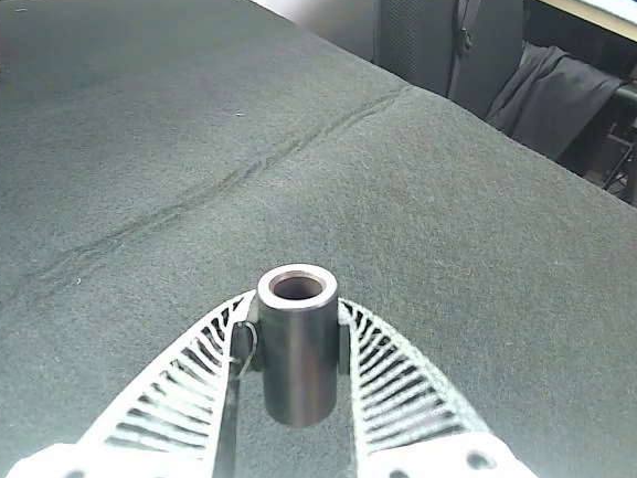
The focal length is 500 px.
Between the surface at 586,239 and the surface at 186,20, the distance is 15.9 in.
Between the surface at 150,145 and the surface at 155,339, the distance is 6.0 in.
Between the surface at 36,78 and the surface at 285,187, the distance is 8.0 in.
